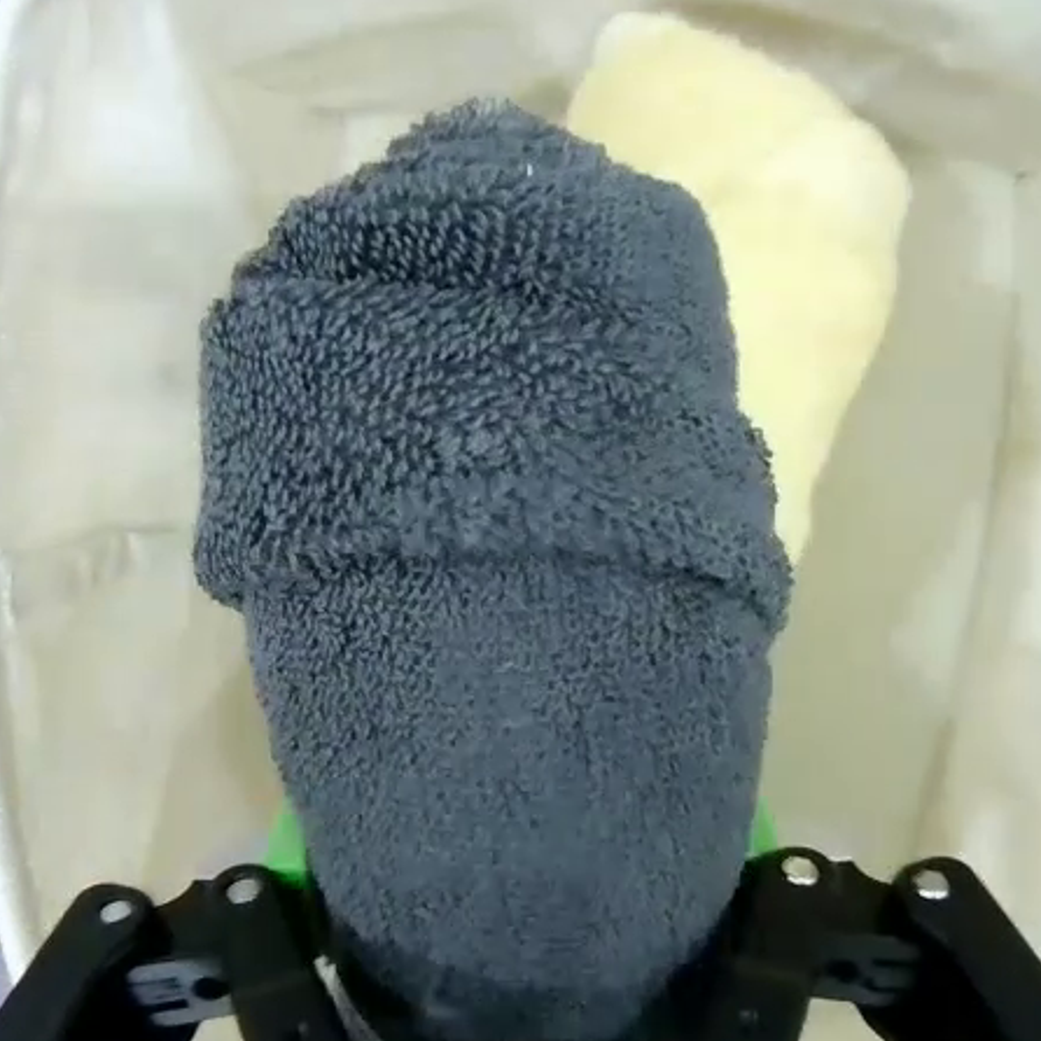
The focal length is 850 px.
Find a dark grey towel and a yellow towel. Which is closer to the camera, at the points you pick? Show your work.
Dark grey towel: at (488, 533), depth ≈ 8.1 cm
Yellow towel: at (799, 183), depth ≈ 15.1 cm
Compare the depths: 8.1 < 15.1
Closer to the camera: dark grey towel
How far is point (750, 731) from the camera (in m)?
0.094
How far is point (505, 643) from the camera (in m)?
0.083
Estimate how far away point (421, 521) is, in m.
0.081
